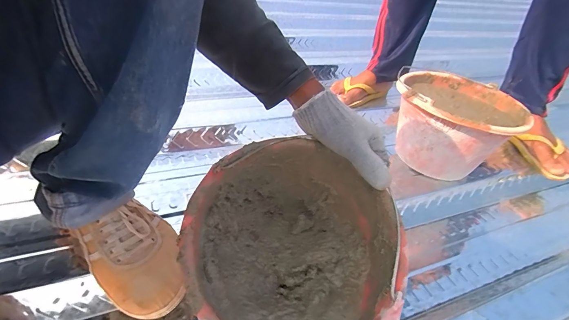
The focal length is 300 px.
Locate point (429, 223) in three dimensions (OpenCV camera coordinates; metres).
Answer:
(0.286, 0.125, 0.601)

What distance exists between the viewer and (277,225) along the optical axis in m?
0.43

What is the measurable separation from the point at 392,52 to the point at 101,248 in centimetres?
84.2

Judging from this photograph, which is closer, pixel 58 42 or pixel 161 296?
pixel 58 42

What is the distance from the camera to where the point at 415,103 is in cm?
56.9

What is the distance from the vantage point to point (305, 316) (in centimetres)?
31.5

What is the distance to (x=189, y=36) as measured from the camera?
248 millimetres

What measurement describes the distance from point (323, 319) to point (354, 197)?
155 millimetres

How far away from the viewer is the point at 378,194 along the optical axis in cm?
37.3

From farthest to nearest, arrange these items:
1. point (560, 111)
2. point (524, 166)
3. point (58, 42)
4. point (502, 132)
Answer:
point (560, 111) > point (524, 166) > point (502, 132) > point (58, 42)

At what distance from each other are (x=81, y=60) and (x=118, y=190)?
0.465ft

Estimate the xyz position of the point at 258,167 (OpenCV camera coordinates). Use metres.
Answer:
(-0.034, 0.010, 0.397)

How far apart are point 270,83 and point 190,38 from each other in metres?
0.17

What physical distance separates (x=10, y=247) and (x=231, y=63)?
1.264ft

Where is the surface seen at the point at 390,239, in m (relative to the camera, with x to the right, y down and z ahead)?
(0.122, 0.091, 0.349)

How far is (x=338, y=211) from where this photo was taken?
0.43 metres

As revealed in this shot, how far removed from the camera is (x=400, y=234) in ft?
1.12

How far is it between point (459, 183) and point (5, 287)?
0.76 metres

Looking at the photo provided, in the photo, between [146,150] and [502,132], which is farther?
[502,132]

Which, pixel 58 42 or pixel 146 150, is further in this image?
pixel 146 150

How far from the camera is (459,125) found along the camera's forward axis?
52.7 cm

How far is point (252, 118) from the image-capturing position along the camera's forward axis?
0.76 meters

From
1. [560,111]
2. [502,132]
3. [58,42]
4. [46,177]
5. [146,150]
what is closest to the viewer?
[58,42]
